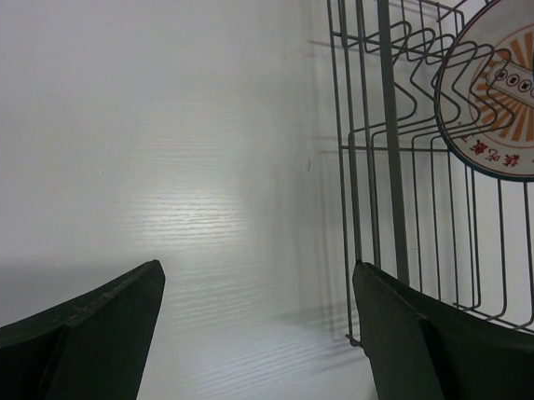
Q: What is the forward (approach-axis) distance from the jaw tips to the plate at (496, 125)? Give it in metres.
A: About 0.237 metres.
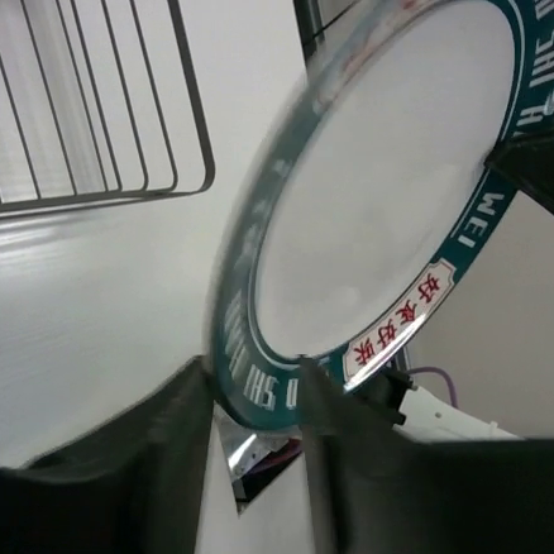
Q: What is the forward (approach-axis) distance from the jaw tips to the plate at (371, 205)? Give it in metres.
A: About 0.070 metres.
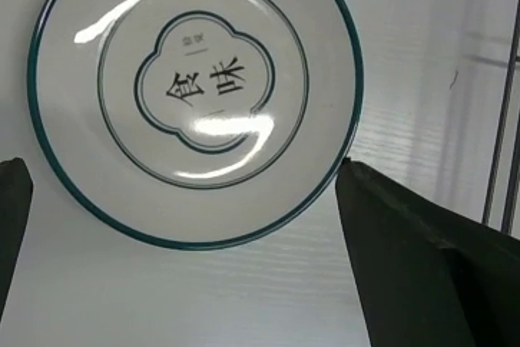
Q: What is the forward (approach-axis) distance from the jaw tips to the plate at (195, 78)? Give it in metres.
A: About 0.129 metres.
